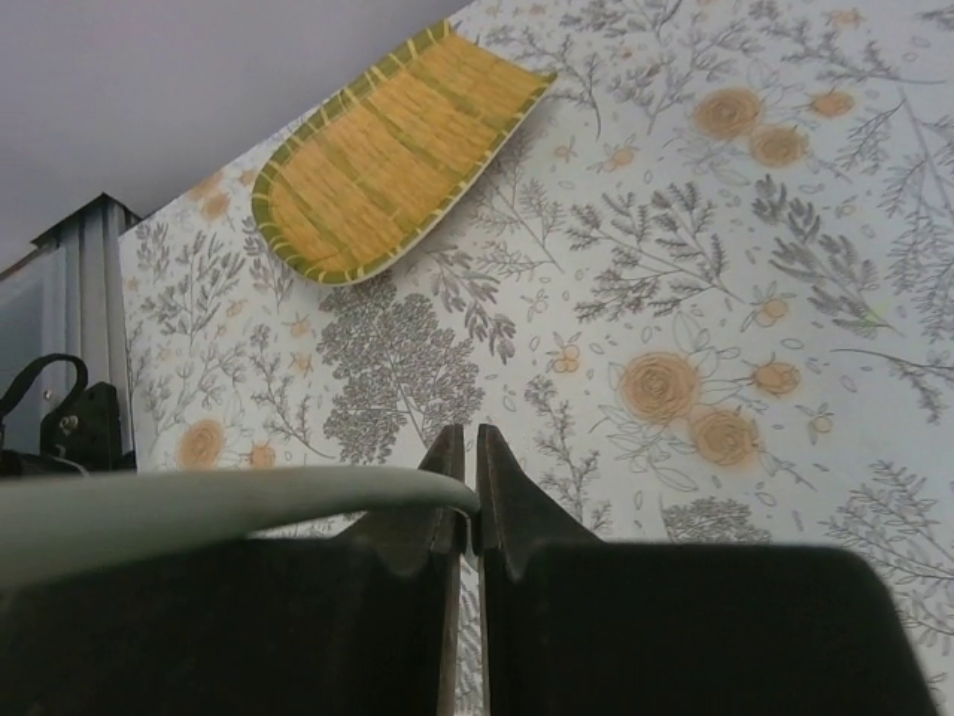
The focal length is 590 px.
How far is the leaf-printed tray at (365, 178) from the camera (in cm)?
41.8
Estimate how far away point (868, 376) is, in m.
0.271
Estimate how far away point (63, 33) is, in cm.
44.5
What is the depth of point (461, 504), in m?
0.098
